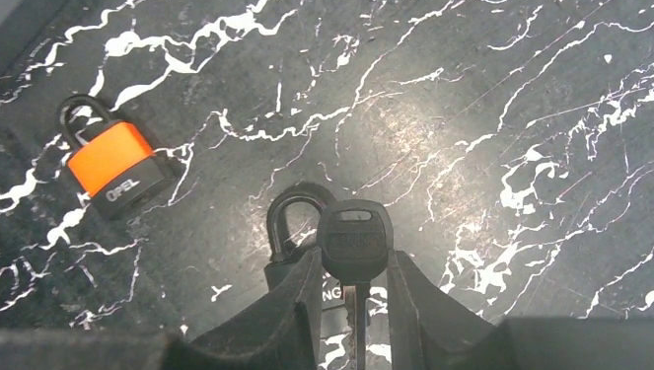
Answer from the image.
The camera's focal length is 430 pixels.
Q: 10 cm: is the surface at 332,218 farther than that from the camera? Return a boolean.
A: True
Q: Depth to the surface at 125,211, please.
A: Measured from the camera, the surface at 125,211 is 27.5 cm away.
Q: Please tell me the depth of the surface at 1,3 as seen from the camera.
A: The surface at 1,3 has a depth from the camera of 24.4 cm.
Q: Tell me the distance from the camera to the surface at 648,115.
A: The surface at 648,115 has a depth from the camera of 25.2 cm.
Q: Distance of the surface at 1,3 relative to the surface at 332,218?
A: From the surface at 332,218 to the surface at 1,3 it is 22.5 cm.
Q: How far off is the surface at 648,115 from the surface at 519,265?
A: distance from the surface at 519,265 to the surface at 648,115 is roughly 12.4 cm
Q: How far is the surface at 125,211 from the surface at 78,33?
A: Going straight from the surface at 125,211 to the surface at 78,33 covers 10.9 cm.
